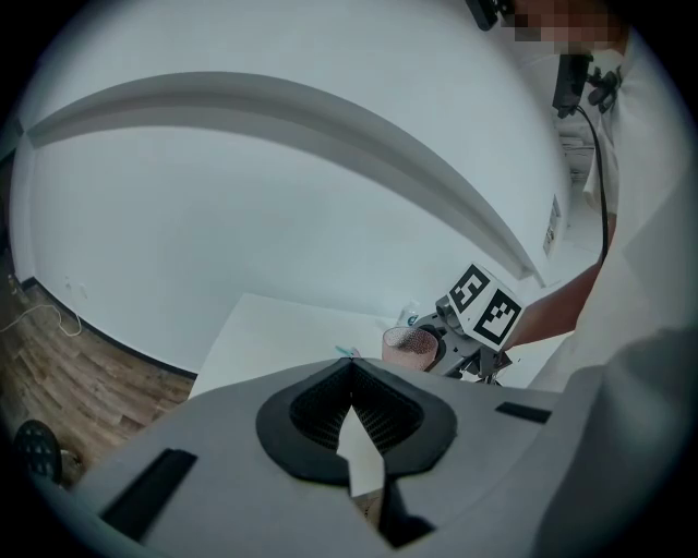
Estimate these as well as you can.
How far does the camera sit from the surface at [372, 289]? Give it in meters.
0.778 m
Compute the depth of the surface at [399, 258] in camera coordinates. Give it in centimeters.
76.0 cm
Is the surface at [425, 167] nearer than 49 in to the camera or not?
Yes
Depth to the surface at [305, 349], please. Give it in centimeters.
44.1 cm
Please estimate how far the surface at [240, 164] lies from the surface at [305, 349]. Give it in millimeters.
679 mm
